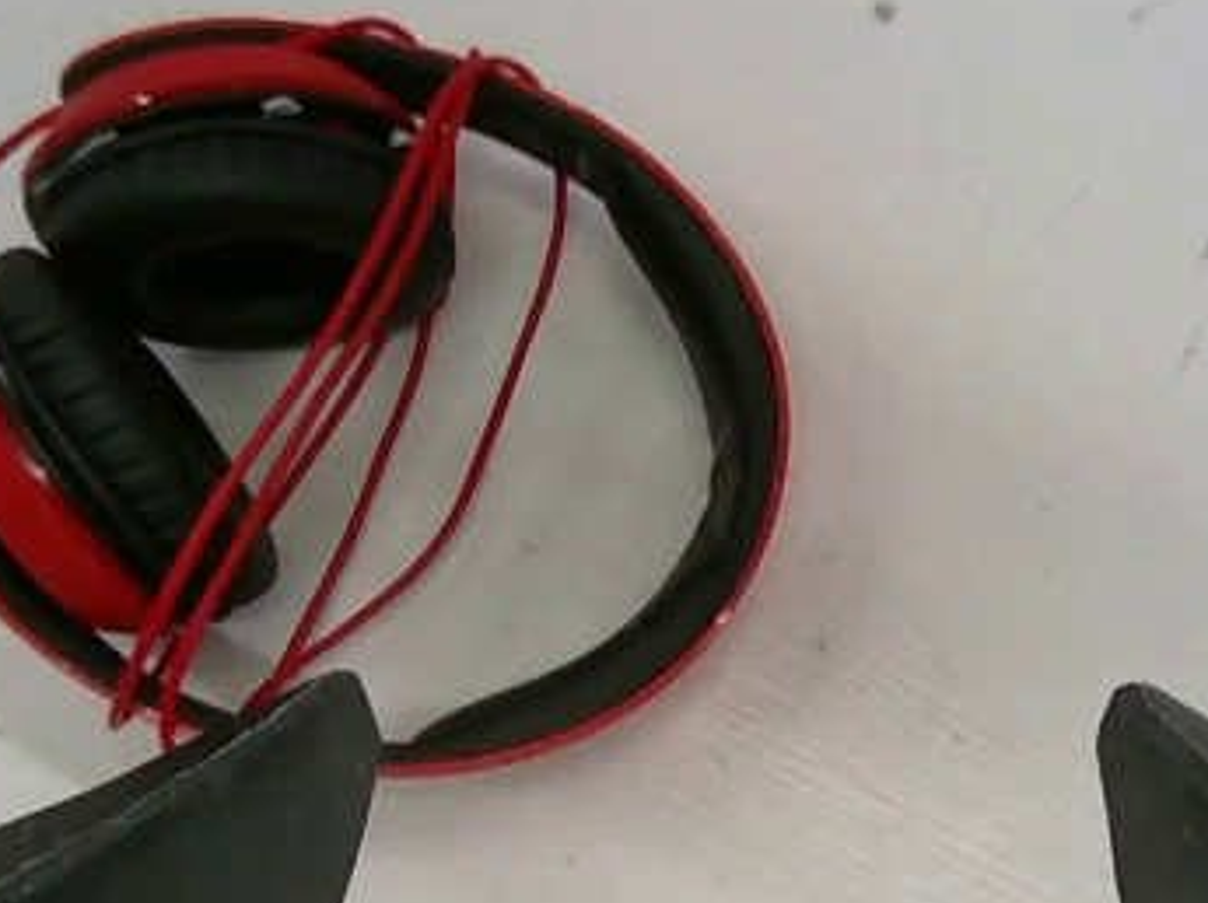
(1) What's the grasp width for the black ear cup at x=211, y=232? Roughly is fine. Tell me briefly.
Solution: 7 cm or so.
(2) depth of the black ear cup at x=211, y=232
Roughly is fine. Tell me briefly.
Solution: The camera is 30 cm from the black ear cup at x=211, y=232.
